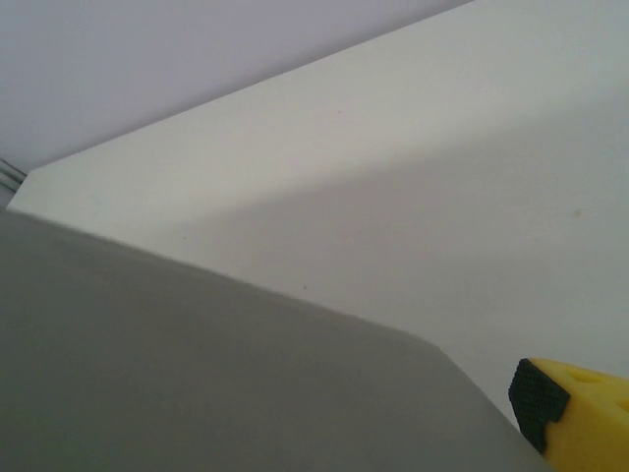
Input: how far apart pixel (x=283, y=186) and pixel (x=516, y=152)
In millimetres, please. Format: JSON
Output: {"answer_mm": 191}
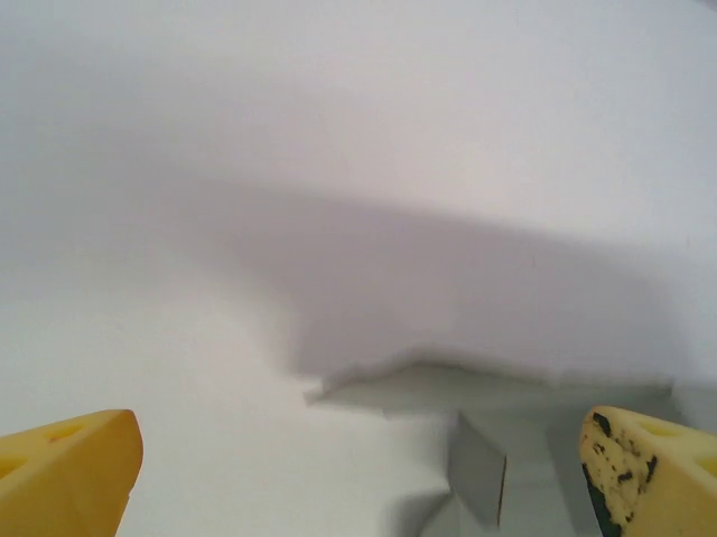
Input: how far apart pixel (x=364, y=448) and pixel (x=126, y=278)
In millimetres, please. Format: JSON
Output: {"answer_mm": 131}
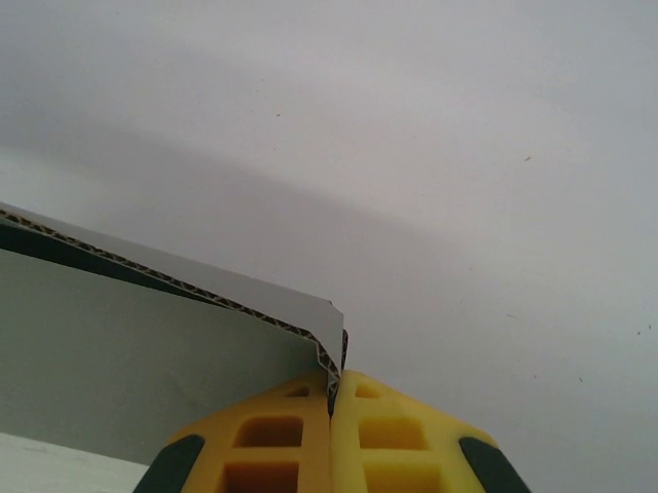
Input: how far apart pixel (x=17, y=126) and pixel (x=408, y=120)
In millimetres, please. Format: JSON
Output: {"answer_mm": 241}
